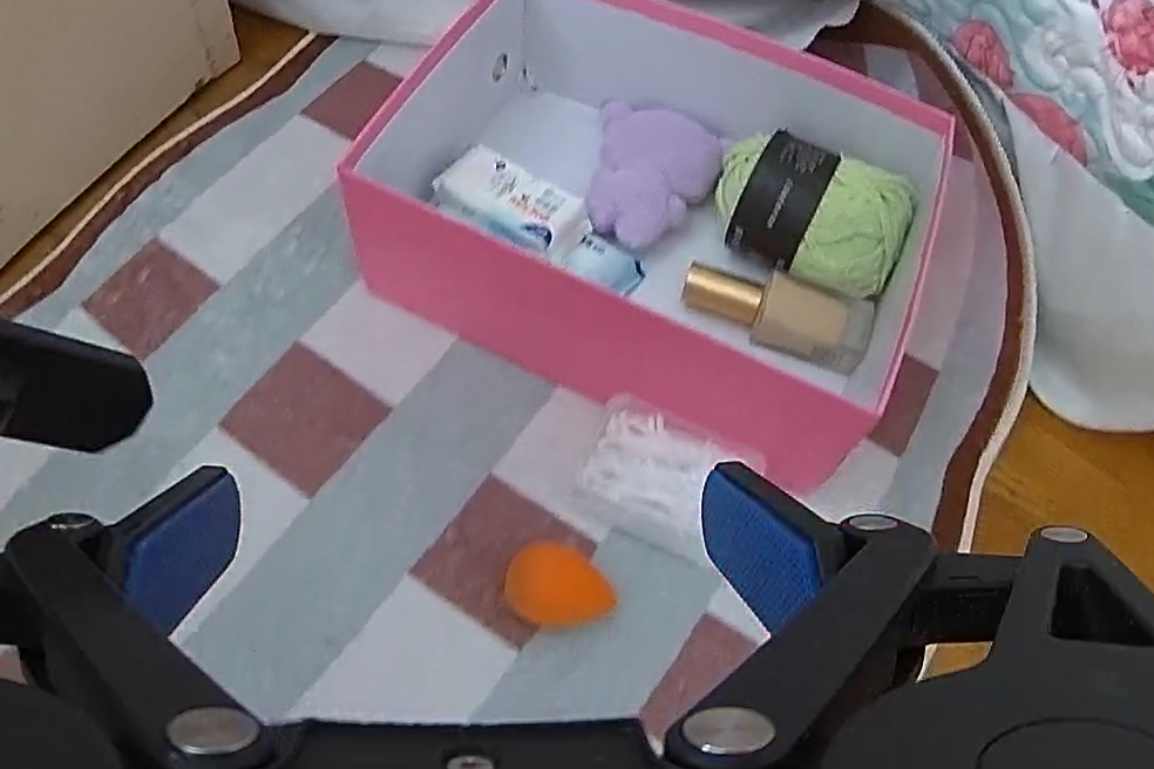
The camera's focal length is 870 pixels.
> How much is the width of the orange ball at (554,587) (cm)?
About 5.0 centimetres.
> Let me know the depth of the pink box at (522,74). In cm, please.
About 58.7 centimetres.
